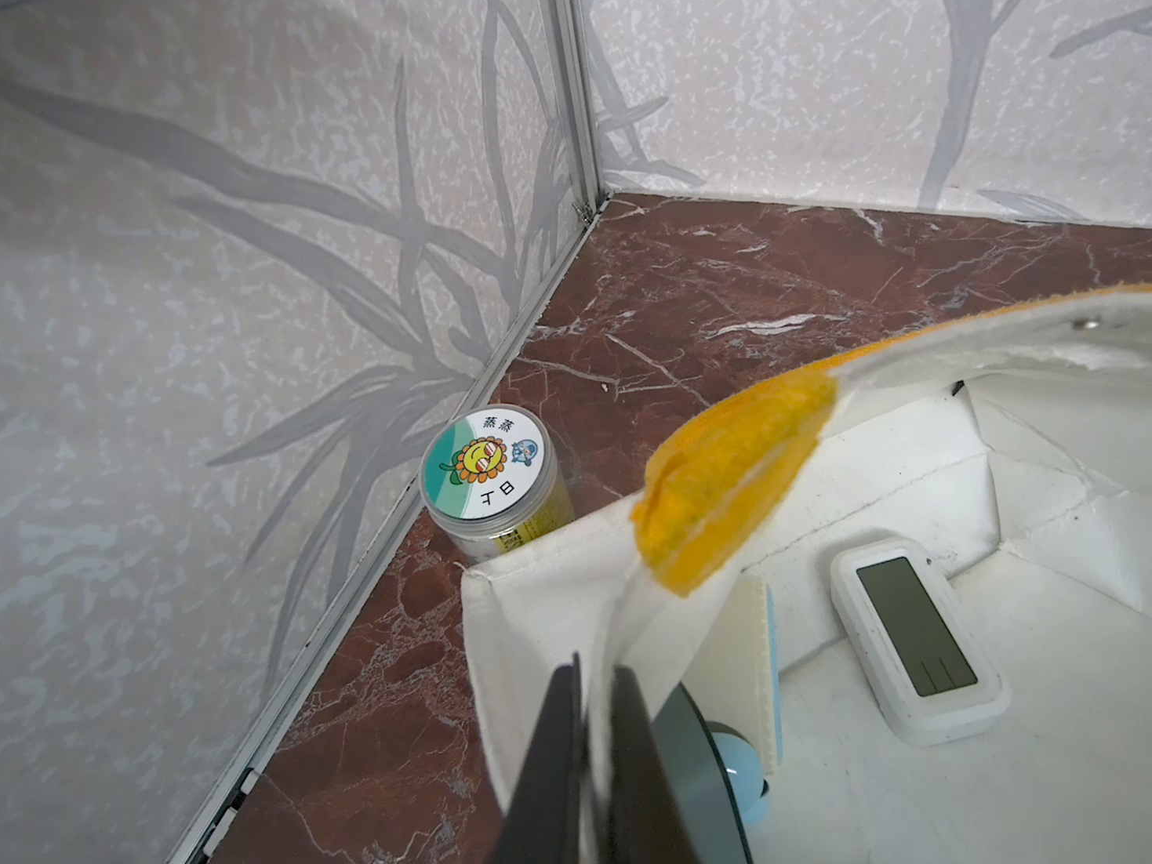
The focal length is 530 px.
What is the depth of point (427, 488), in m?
0.311
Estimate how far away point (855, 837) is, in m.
0.234
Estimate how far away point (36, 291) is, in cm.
23.7
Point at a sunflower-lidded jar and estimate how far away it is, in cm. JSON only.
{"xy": [492, 483], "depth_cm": 30.6}
